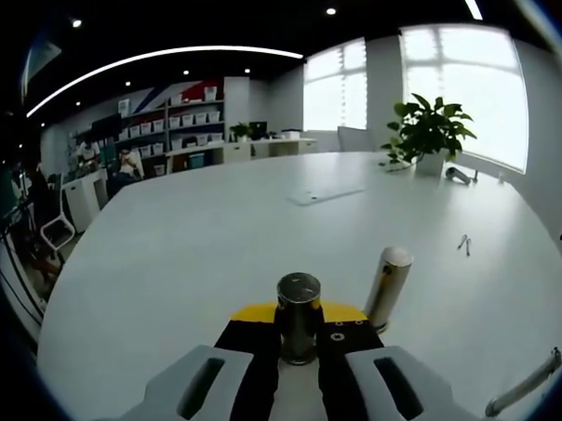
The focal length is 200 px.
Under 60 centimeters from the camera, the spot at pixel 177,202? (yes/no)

yes

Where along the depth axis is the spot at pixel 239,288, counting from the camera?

approximately 16.6 centimeters

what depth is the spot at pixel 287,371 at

approximately 9.3 centimeters

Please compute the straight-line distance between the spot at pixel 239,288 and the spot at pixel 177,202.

approximately 30.8 centimeters

